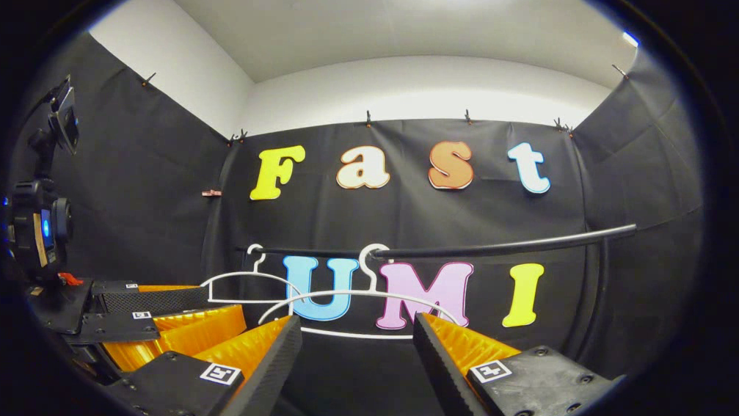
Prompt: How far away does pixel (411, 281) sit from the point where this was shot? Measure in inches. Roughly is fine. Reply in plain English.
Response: The camera's distance to pixel (411, 281) comes out to 30 in.

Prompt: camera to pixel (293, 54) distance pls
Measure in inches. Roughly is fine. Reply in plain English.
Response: Pixel (293, 54) appears at a camera distance of 68 in.

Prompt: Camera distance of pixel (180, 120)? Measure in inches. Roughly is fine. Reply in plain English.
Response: Relative to the camera, pixel (180, 120) sits at a depth of 32 in.

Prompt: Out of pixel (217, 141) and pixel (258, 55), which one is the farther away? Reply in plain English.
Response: Given pixel (217, 141) and pixel (258, 55), the farther one from the lens is pixel (258, 55).

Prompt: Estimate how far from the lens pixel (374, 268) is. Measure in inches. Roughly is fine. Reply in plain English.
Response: In camera coordinates, pixel (374, 268) has a depth of 31 in.

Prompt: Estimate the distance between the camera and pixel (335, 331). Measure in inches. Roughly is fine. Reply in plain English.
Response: Pixel (335, 331) lies at roughly 28 in from the camera.

